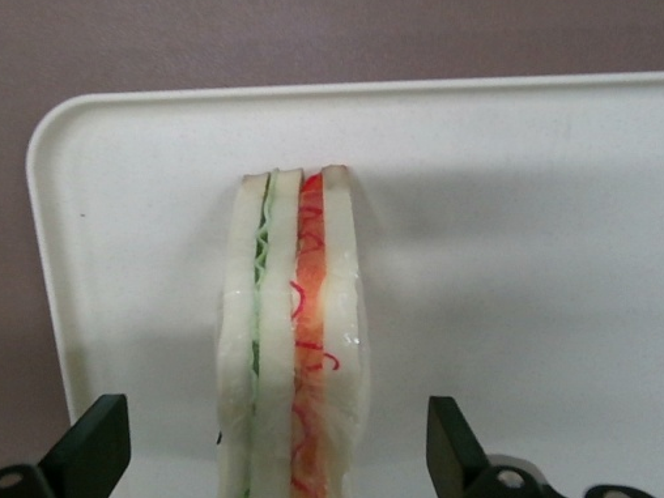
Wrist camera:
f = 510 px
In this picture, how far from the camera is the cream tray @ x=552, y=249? 23.0 centimetres.
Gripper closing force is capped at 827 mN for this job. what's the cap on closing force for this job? The closing force is capped at 827 mN.
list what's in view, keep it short wrapped sandwich, off-white tray, brownish surface, black gripper fingers
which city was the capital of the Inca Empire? Cusco was the capital of the Inca Empire.
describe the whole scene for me A sandwich in clear wrap sits on an off-white tray with rounded corners, with its layered fillings showing. The tray is on a plain brownish surface. Two black gripper fingers poke in at the bottom, one on each side of the sandwich.
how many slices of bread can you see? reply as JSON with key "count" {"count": 3}
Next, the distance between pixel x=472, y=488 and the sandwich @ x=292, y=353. 7.5 centimetres.
